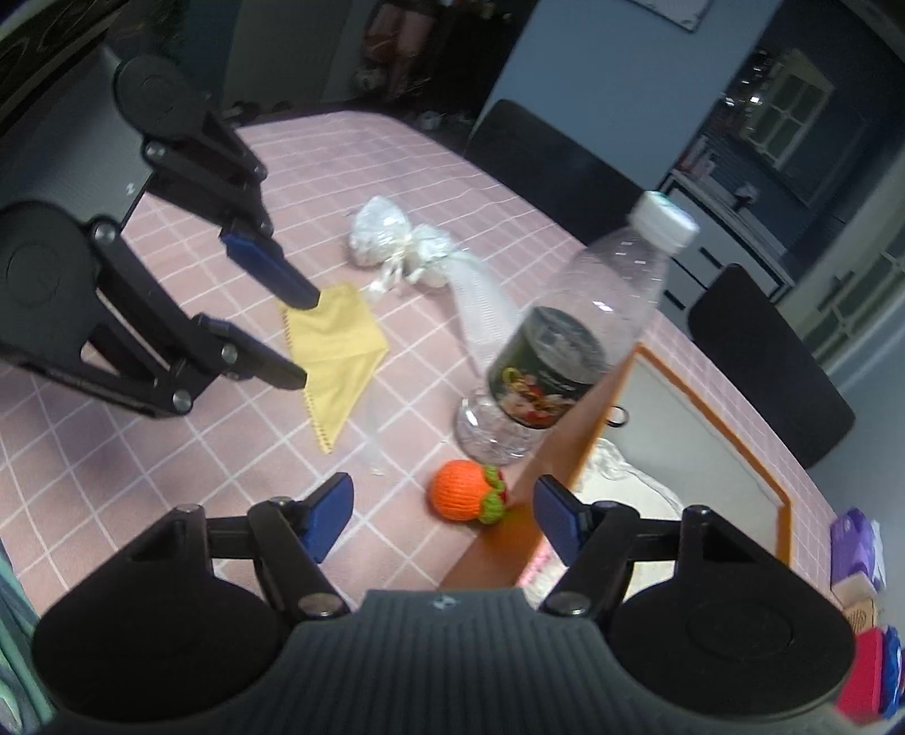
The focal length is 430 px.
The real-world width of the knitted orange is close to 1.9 inches.
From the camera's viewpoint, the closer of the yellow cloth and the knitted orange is the knitted orange.
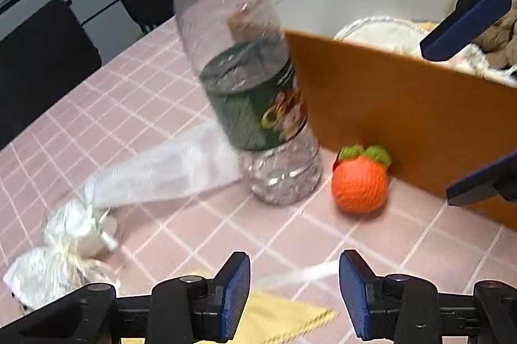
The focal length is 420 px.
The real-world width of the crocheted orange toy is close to 1.5 inches.
